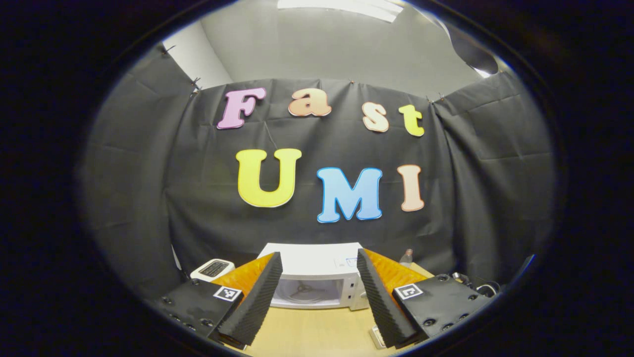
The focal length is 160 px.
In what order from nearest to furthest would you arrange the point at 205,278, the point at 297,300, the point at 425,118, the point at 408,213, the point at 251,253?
the point at 205,278, the point at 297,300, the point at 251,253, the point at 408,213, the point at 425,118

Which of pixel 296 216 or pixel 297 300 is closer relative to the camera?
pixel 297 300

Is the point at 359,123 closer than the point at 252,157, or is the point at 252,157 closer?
the point at 252,157

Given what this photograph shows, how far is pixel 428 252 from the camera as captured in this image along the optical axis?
0.749 metres

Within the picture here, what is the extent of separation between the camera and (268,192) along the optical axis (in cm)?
76.2

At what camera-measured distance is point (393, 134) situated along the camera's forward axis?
0.906m

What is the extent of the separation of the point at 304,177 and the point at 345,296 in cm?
64.9

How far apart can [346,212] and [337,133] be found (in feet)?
1.657

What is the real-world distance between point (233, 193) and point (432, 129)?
1.455m

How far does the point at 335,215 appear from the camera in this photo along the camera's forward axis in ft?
2.618

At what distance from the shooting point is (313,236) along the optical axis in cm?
76.0

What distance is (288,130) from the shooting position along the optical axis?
0.839 metres

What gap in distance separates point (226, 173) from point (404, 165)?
3.400 feet

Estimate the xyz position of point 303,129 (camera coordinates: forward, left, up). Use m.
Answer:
(0.847, 0.076, 0.332)

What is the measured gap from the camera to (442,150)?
87.1cm

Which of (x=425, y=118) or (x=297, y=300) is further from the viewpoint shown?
(x=425, y=118)

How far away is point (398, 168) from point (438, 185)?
35.0 centimetres

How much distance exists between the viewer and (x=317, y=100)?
882mm

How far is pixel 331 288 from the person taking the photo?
20.79 inches

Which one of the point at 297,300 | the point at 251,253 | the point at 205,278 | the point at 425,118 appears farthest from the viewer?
the point at 425,118

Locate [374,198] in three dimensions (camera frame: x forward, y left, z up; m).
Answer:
(0.830, -0.317, -0.103)

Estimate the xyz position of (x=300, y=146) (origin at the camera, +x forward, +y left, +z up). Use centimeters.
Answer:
(83.2, 9.1, 21.5)

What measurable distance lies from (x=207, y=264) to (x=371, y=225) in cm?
85.9
